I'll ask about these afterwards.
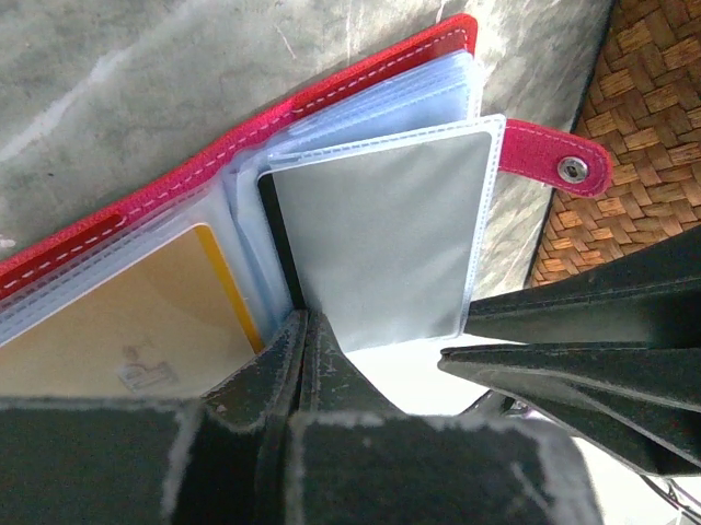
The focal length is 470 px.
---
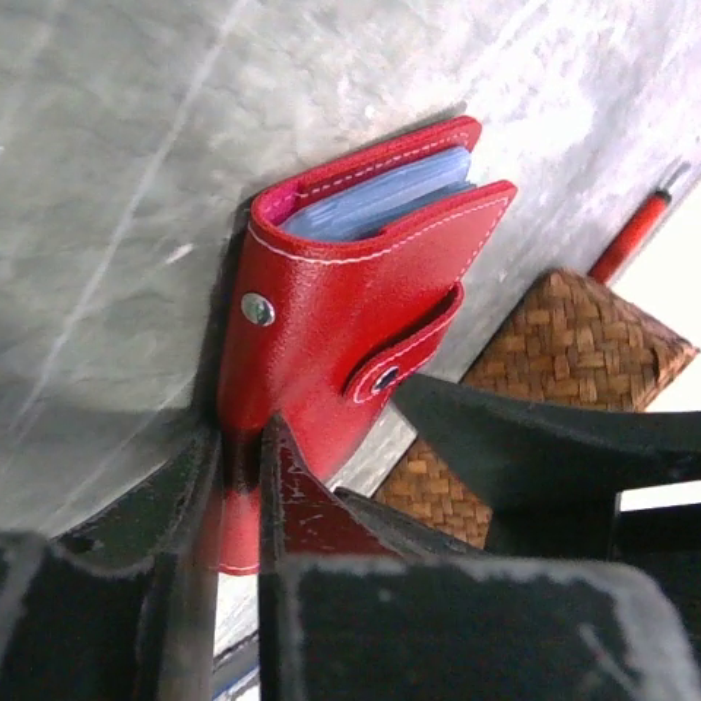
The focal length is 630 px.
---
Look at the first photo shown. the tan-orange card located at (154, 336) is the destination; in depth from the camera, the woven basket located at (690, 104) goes closer
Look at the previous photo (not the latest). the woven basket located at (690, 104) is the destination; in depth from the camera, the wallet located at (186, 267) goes farther
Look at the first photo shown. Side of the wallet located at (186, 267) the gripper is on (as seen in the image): right
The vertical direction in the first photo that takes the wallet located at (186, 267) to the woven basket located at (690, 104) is up.
